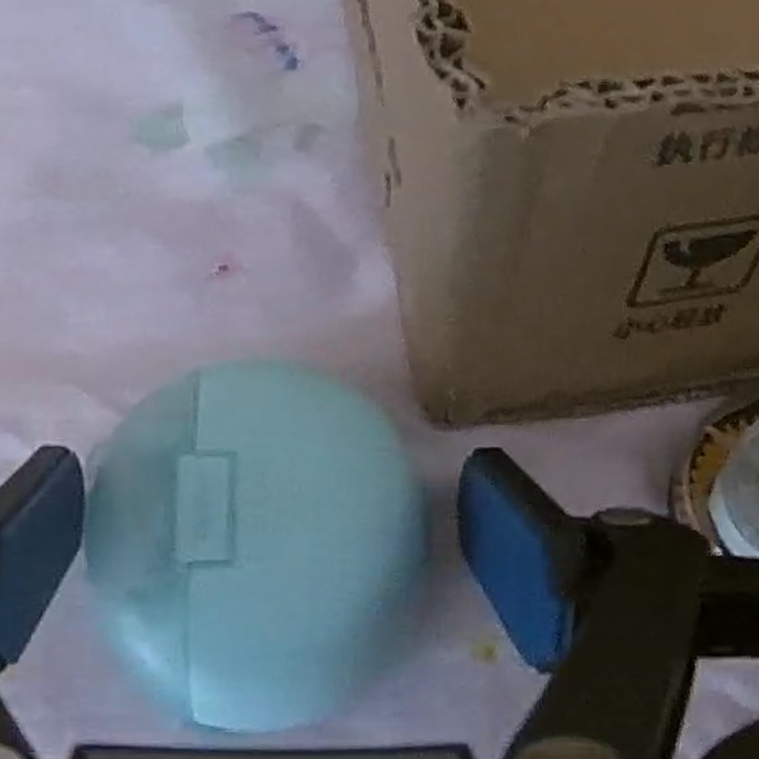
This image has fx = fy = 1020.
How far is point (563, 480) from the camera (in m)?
0.161
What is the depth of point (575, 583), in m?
0.099
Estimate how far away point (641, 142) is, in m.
0.113
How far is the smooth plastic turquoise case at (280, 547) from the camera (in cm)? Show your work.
Actual size ≈ 4.8 cm
Edges: (82, 547), (424, 547)
Size in the image = 424 - 82 = 342 px
Depth = focal length * actual size / size in the image = 1020 * 4.8 / 342 = 14.3 cm
